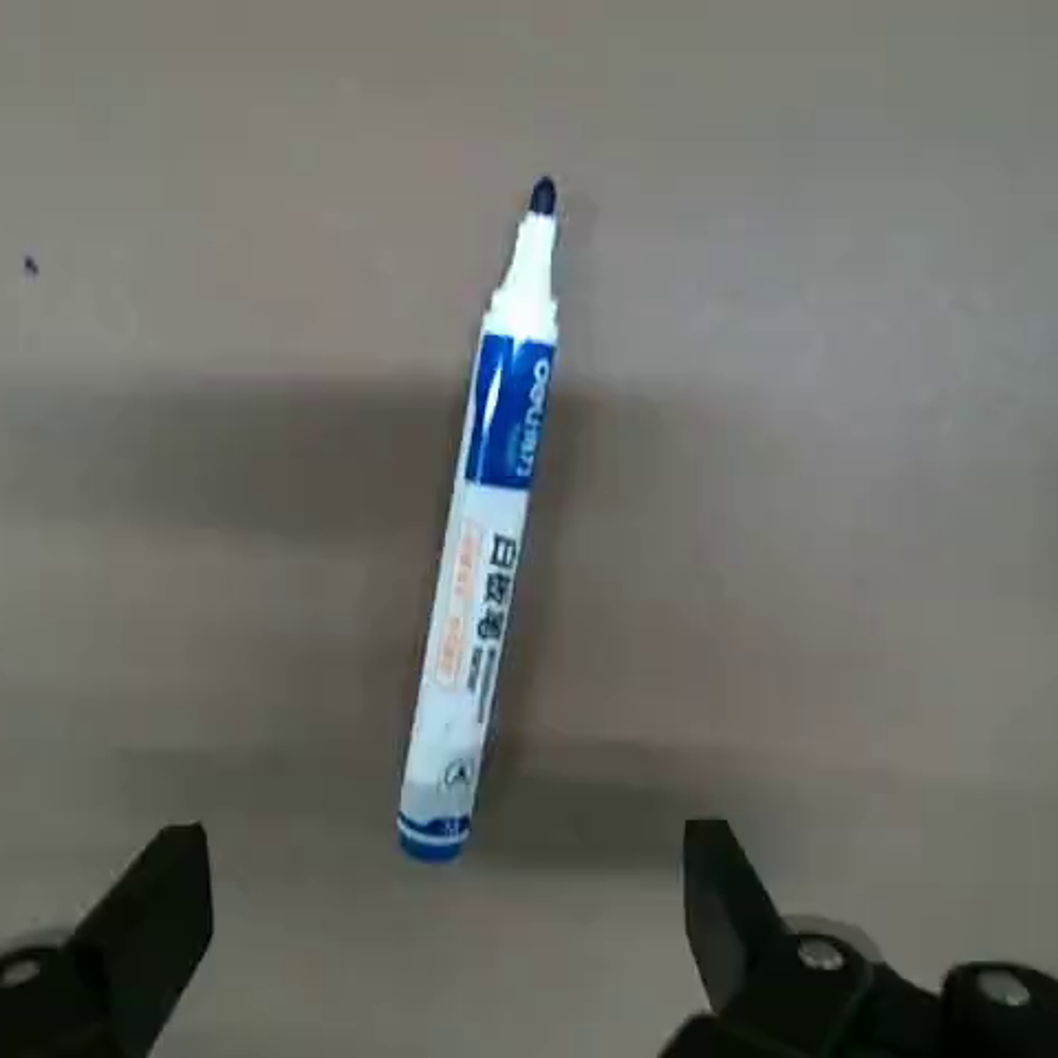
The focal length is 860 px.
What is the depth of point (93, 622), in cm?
18.8
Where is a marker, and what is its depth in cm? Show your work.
Position in the image: (481, 530)
Edges: (428, 861), (545, 177)
Span in the image = sqrt((545 - 428)^2 + (861 - 177)^2) = 694 px
Physical span ≈ 13.7 cm
Distance from the camera = focal length * physical span / span in the image = 860 * 13.7 / 694 = 17.0 cm
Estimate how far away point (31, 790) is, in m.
0.20
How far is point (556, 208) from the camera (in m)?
0.17
